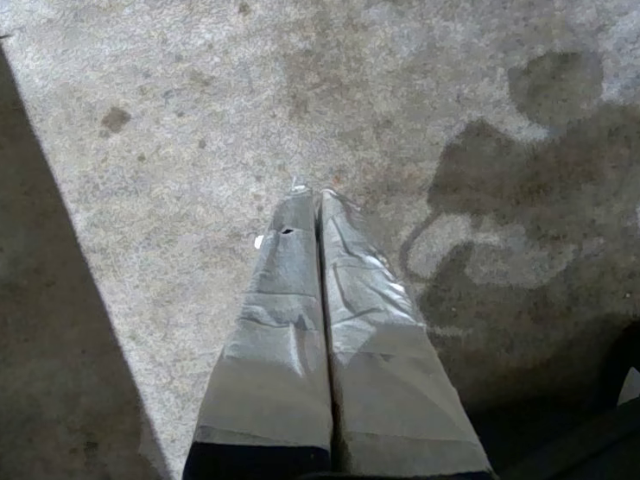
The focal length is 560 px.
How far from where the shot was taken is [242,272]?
0.50 metres

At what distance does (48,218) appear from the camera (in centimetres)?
47.3

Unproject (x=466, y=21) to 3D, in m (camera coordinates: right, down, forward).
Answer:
(0.113, -0.170, 0.446)

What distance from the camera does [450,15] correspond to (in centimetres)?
44.4

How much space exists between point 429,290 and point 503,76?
0.19 m

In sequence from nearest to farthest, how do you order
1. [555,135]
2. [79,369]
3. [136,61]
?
[136,61] < [555,135] < [79,369]

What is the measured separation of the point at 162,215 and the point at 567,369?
395mm

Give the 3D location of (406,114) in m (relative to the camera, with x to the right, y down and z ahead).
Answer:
(0.069, -0.103, 0.464)

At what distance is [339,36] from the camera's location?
1.454 ft

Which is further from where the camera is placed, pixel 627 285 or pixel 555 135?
pixel 627 285

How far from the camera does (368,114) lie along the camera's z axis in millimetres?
462

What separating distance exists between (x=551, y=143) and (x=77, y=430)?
0.51 m

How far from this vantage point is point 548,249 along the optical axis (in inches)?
19.89

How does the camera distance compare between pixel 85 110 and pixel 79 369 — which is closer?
pixel 85 110

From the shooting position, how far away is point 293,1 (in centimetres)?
43.4

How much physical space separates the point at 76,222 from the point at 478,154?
349 millimetres

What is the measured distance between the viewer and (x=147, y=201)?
0.47m

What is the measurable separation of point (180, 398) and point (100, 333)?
9.8 centimetres

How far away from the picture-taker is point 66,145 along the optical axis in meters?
0.46

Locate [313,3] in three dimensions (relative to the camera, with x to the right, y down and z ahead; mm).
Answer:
(-6, -185, 435)

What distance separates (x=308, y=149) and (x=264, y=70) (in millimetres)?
74

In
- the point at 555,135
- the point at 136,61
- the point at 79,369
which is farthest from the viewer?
the point at 79,369

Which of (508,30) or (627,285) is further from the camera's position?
(627,285)
